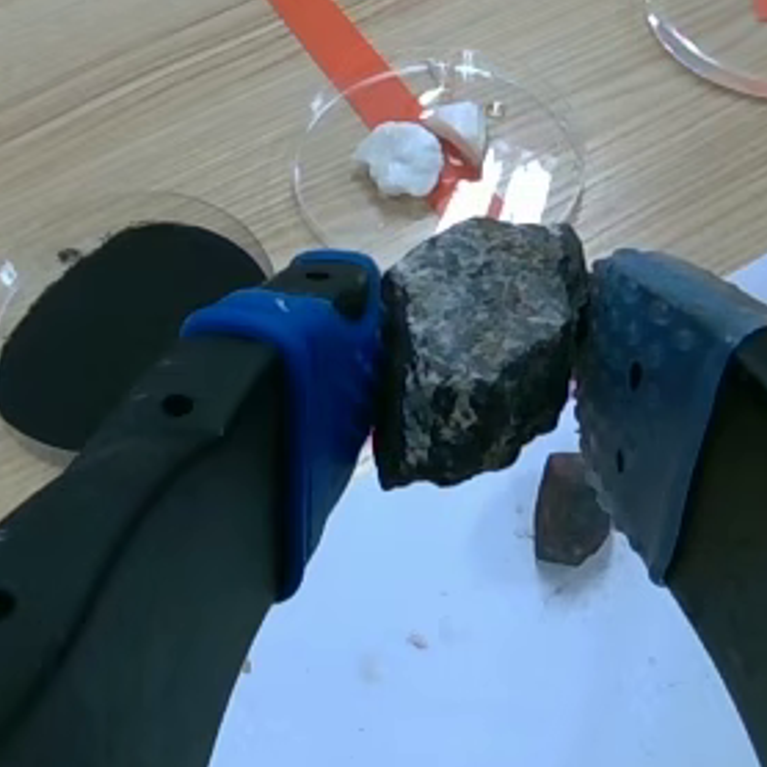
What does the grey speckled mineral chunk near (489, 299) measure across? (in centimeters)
2.4 centimeters
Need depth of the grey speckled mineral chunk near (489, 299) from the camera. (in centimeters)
13.9 centimeters
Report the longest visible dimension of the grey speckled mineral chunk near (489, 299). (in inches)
1.3 inches
